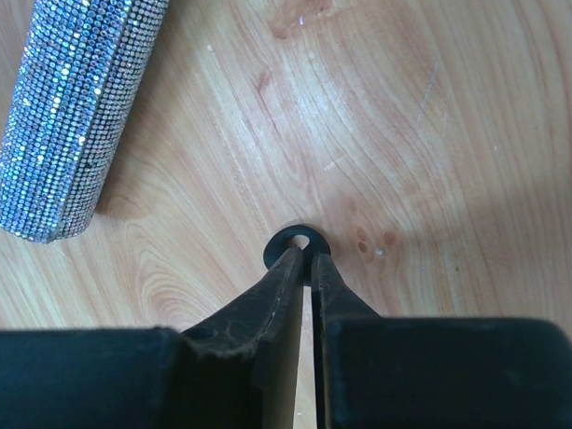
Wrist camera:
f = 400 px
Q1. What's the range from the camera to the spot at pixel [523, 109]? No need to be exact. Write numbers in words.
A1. Thirteen centimetres.

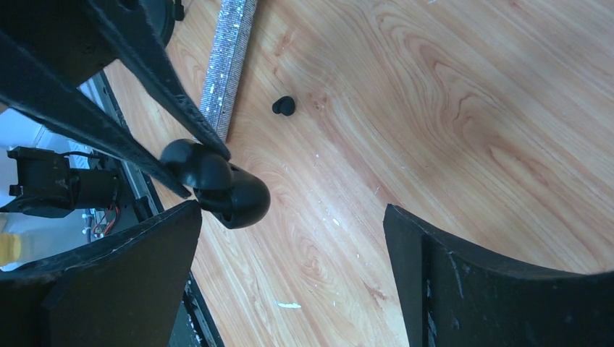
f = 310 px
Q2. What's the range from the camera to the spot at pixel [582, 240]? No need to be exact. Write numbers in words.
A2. Twenty-one centimetres.

